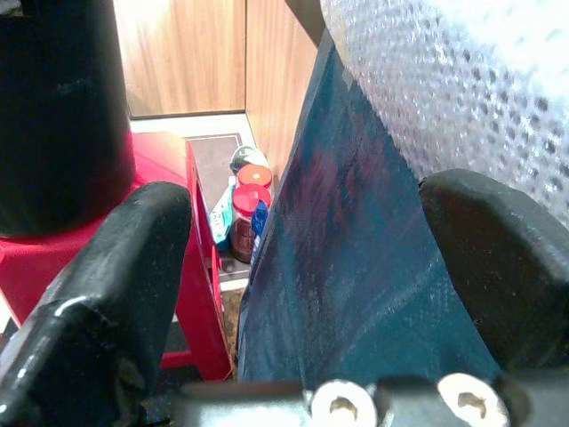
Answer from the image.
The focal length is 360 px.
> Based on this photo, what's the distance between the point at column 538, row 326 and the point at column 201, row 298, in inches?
About 20.3 inches.
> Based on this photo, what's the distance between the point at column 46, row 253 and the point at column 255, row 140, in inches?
About 36.6 inches.
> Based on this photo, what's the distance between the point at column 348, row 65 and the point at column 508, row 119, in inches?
About 5.7 inches.
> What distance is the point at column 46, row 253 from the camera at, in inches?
Roughly 16.2 inches from the viewpoint.
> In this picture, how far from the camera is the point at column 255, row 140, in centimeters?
Somewhere near 127.9 centimeters.
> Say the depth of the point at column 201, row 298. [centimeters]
It's about 53.4 centimeters away.
